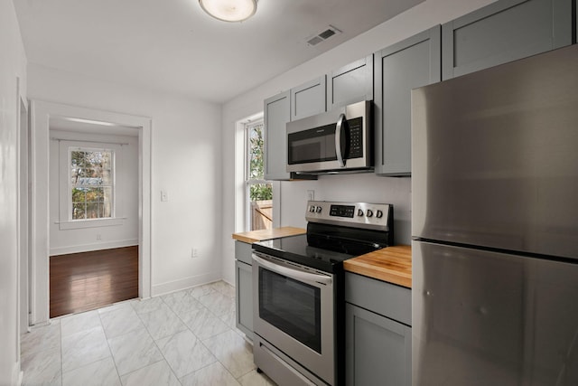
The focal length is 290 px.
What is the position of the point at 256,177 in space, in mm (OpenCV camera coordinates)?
(-409, -190, 3596)

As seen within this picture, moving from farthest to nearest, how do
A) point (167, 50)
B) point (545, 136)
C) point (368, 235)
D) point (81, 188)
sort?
point (81, 188) → point (167, 50) → point (368, 235) → point (545, 136)

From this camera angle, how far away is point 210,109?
388cm

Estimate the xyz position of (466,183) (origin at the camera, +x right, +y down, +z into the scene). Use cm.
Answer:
(58, -3, 94)

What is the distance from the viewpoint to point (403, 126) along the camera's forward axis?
5.28 feet

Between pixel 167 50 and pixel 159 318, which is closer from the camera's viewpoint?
pixel 167 50

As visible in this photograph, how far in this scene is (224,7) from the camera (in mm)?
1721

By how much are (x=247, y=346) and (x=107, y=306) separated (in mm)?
1800

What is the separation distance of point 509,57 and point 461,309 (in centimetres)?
107

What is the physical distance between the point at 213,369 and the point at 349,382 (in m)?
1.05

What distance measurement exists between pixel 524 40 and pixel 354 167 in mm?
954

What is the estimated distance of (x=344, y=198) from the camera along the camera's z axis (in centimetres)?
232

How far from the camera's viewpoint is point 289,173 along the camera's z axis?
2.35m

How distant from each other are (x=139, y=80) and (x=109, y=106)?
0.43 metres

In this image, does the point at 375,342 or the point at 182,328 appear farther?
the point at 182,328

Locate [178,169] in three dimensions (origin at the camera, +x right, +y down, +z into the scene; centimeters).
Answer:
(-138, -29, 361)

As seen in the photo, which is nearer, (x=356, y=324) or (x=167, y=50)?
(x=356, y=324)

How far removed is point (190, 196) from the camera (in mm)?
3721

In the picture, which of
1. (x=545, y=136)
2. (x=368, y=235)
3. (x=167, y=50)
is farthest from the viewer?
(x=167, y=50)

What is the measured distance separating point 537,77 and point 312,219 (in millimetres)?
1748

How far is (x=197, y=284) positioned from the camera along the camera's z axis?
3.76 meters

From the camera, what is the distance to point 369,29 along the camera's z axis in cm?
212

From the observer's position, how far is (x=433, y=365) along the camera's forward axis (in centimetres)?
103
